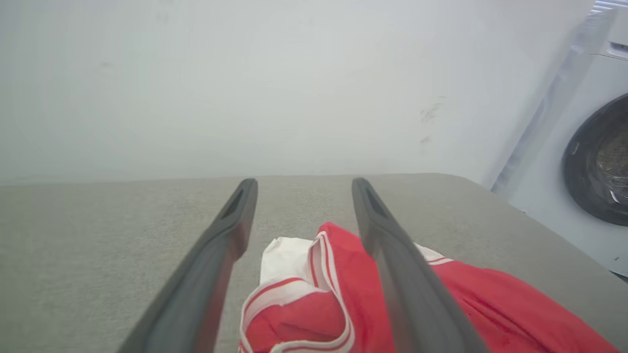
Say how far the spot at pixel (483, 274) is from the garment at (314, 294). Measure in centimetres. Roughly is fine. Digits only. -> 18
Say how far the spot at pixel (443, 315) is from the spot at pixel (524, 73). Measure in centimetres. Roughly is fine. Digits only. -> 112
Say how far the spot at pixel (244, 57) is from the spot at pixel (105, 303). Measure in centimetres. Roughly is fine. Digits only. -> 48
Say how far the spot at pixel (149, 176) is from the spot at pixel (190, 78). Measure in centimetres. Roughly is fine. Digits only. -> 25
